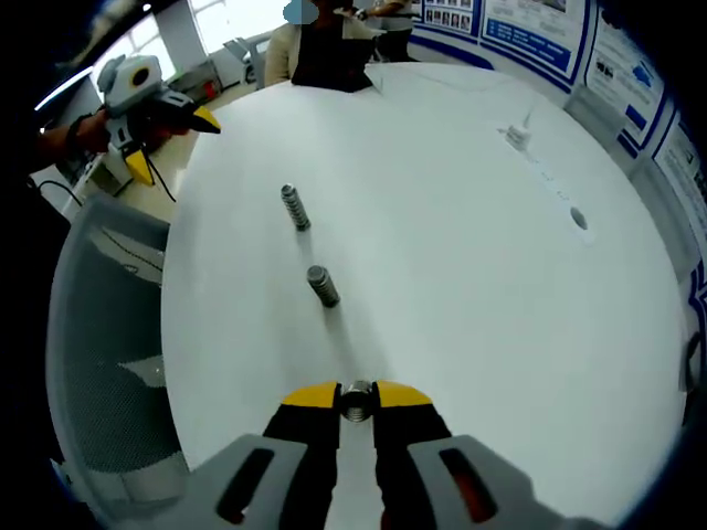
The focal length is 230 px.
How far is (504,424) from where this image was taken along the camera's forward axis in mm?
144

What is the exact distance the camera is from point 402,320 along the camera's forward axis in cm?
19.4

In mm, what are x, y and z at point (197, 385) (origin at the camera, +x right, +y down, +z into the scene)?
(-164, 115, 175)

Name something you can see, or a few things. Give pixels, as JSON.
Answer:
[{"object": "spring", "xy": [356, 403]}]

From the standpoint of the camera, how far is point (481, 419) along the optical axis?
150 mm

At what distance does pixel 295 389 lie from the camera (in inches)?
6.87

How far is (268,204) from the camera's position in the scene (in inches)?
10.27

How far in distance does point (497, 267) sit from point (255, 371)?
0.833ft

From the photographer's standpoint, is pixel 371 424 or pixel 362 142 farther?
pixel 362 142

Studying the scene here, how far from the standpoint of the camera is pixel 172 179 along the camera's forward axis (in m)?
1.651

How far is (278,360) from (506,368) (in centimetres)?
20.5

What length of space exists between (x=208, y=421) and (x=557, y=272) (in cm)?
41.1

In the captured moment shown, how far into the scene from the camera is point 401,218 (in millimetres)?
238

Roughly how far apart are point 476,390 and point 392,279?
0.127m

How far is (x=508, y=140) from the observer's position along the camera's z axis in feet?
0.952

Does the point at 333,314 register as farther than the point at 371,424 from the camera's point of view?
Yes

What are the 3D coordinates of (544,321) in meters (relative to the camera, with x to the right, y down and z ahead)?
(0.191, 0.049, 0.178)
